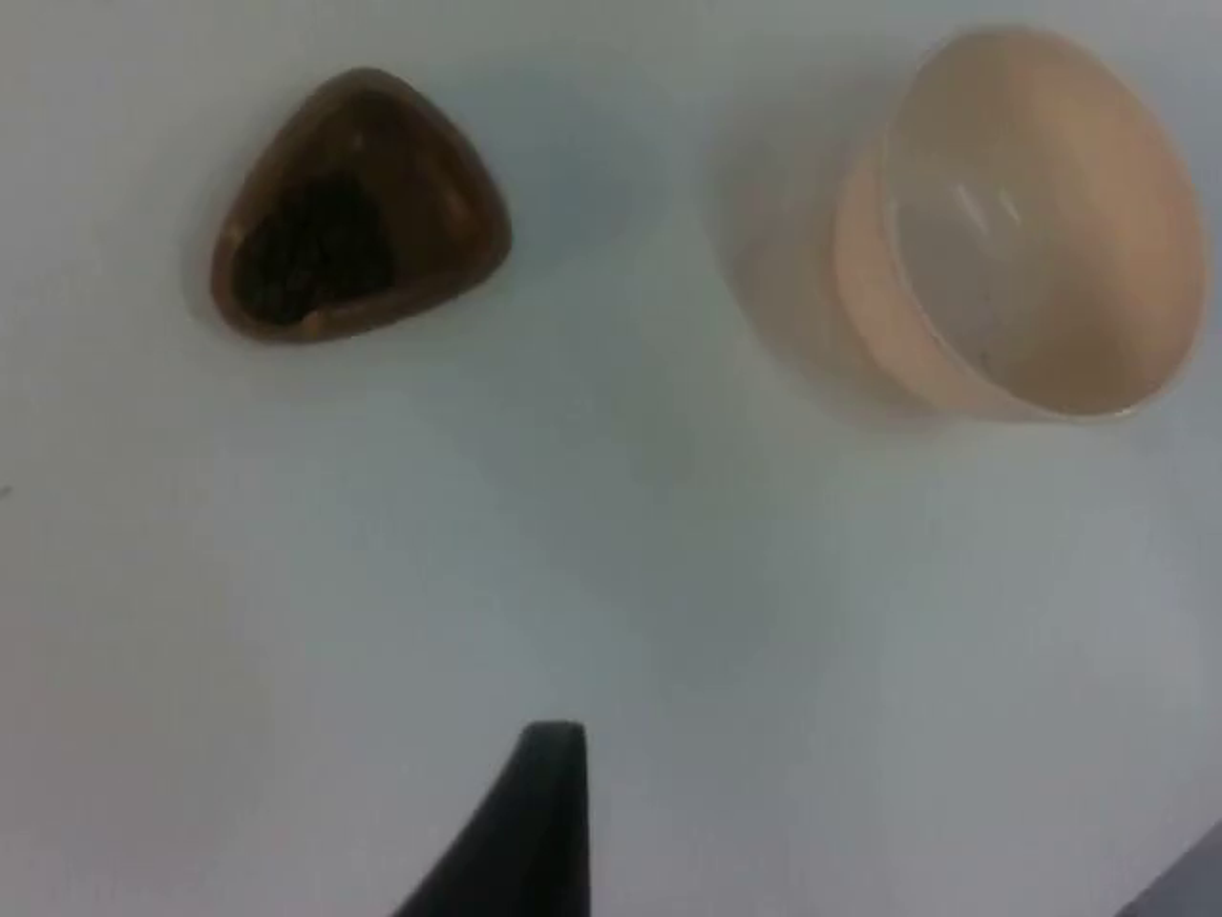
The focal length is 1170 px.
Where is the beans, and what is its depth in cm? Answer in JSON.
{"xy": [323, 239], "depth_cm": 36.0}
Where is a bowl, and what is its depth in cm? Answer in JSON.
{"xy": [1022, 218], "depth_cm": 48.1}
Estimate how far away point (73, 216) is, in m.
0.349
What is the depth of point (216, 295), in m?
0.350
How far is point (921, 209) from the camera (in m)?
0.478
